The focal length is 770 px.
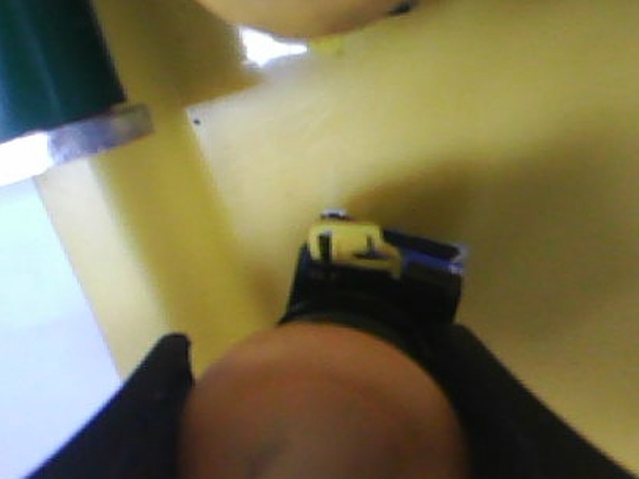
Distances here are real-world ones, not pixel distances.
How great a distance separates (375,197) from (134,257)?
0.187ft

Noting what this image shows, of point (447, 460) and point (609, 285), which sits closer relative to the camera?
point (447, 460)

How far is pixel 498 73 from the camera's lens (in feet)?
0.552

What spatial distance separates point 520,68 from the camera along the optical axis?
0.551 ft

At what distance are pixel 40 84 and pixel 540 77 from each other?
10.8 cm

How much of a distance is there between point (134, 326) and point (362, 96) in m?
0.069

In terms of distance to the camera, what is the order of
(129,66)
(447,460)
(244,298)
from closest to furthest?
(447,460) → (129,66) → (244,298)

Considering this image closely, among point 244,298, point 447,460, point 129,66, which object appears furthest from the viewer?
point 244,298

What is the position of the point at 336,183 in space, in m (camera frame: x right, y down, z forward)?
(0.004, -0.013, 0.177)

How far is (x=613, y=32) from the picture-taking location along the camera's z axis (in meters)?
0.165

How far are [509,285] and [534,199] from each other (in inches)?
0.82

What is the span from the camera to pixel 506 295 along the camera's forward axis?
181mm

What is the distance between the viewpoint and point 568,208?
0.175 meters

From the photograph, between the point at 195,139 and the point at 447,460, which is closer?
the point at 447,460

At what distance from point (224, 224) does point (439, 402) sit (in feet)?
0.315

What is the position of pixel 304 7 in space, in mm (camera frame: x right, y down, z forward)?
(-2, -29, 94)

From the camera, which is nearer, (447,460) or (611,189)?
(447,460)

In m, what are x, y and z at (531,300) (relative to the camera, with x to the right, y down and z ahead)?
(0.049, 0.014, 0.181)

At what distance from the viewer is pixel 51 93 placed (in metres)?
0.106

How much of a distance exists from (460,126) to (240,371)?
9.7 cm

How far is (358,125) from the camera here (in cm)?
17.3

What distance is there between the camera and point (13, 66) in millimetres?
105

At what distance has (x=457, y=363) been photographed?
10.2 centimetres
